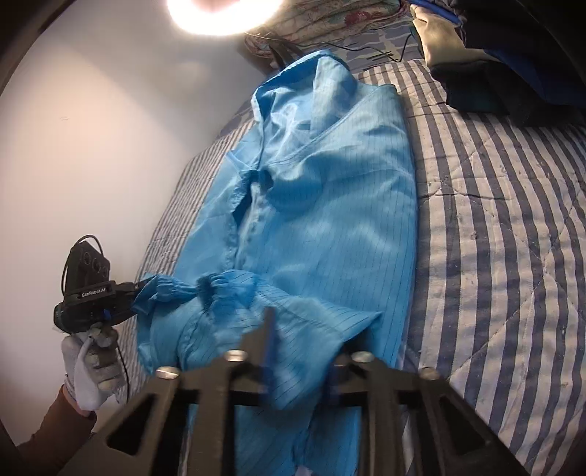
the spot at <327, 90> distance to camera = 25.1 cm
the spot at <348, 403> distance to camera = 6.6 cm
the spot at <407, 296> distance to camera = 12.2 cm
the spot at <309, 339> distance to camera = 10.3 cm
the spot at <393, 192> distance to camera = 15.3 cm
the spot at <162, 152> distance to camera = 59.3 cm
